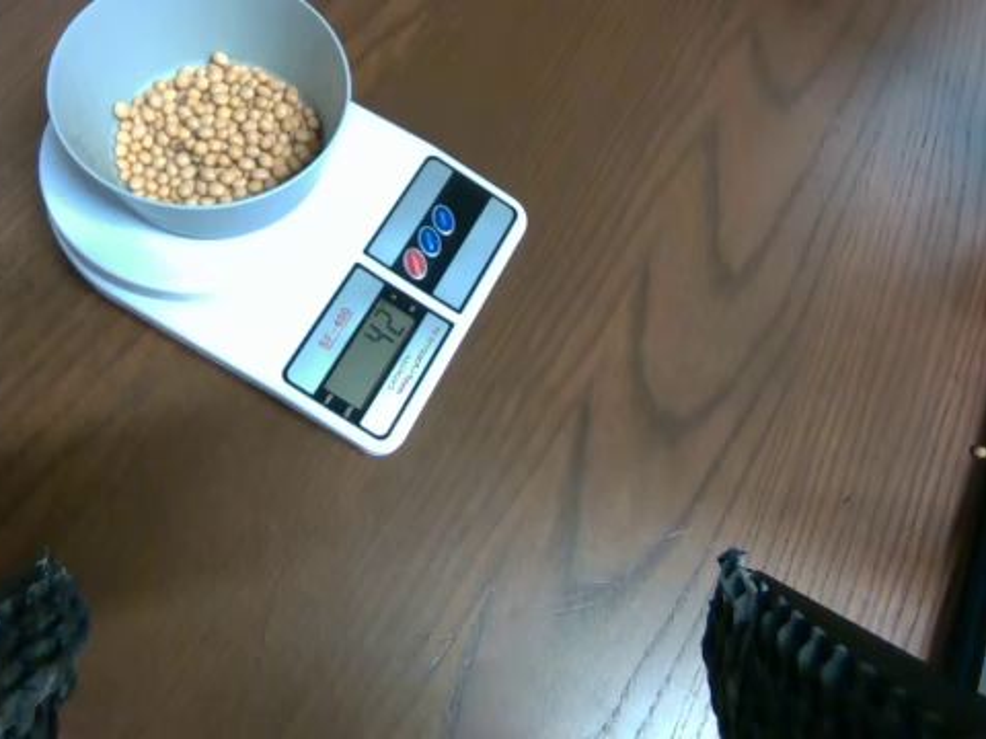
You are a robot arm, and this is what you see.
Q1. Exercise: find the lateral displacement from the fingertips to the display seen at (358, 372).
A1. left by 0.8 in

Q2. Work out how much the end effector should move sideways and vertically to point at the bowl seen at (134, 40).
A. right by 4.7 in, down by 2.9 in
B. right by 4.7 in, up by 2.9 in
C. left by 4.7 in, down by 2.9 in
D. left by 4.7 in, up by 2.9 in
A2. D

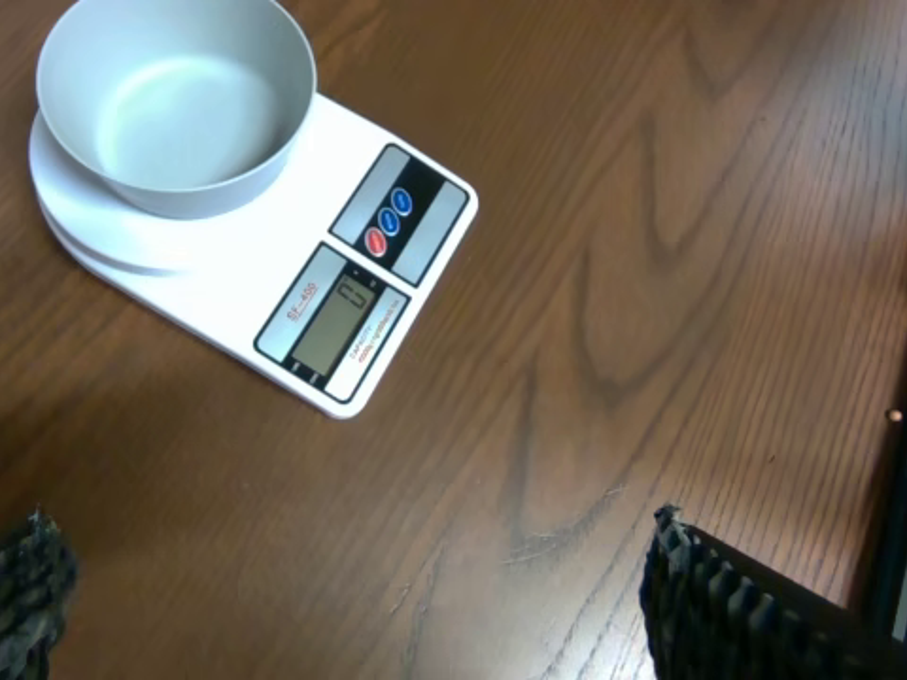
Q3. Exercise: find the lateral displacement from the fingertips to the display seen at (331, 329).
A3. left by 0.6 in

